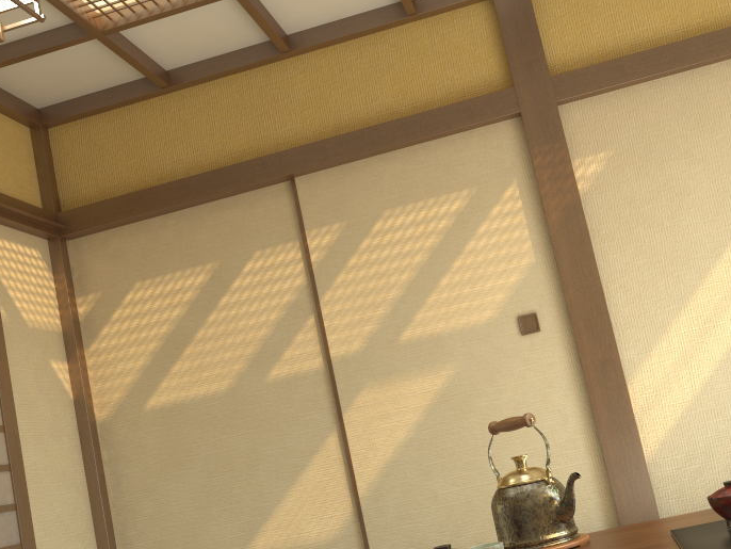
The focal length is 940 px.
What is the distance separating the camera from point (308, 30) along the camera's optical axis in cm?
526

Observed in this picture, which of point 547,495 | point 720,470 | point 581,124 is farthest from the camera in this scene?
point 581,124

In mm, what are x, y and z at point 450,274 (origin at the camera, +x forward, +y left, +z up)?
(4937, -444, 0)

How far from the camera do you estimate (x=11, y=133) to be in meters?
5.36

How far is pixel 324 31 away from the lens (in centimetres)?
523

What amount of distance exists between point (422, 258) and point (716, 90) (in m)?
1.72

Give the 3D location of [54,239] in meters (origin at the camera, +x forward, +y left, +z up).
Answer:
(5.42, 1.74, 0.19)

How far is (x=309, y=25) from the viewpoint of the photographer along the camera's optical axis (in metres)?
5.22

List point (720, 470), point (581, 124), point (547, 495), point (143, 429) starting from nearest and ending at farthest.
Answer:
1. point (547, 495)
2. point (720, 470)
3. point (581, 124)
4. point (143, 429)

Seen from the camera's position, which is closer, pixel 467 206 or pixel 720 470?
pixel 720 470

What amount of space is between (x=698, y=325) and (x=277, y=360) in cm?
220

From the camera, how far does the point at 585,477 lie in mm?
4614

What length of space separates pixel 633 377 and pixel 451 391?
3.03 feet

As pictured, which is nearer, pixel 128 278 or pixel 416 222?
pixel 416 222

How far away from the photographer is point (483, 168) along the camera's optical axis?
16.3 feet

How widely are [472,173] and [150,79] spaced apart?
6.01ft

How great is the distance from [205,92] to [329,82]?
73cm

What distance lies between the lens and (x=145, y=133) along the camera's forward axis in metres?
5.47

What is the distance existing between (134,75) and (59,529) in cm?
248

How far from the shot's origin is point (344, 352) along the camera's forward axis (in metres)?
5.01

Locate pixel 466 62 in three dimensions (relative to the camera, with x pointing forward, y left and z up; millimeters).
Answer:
(5086, -540, 1132)

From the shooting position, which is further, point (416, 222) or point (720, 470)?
point (416, 222)

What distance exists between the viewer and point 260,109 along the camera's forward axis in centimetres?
533
